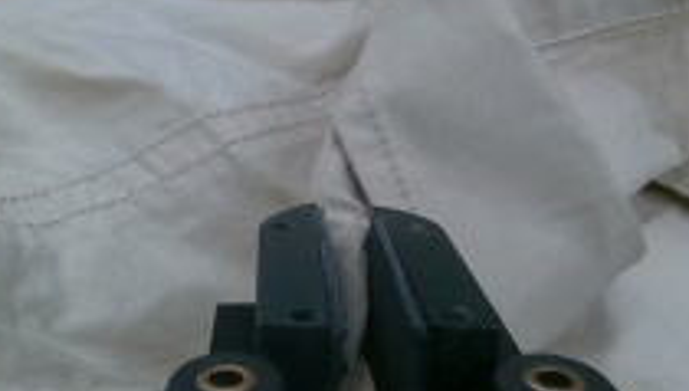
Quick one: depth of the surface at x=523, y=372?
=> 7.3 centimetres
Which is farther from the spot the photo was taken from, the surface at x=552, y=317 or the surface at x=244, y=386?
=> The surface at x=552, y=317
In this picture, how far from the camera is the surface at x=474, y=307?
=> 8.0 centimetres
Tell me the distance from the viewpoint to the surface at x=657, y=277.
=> 16.2 centimetres
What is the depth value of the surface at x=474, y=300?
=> 8.2 centimetres
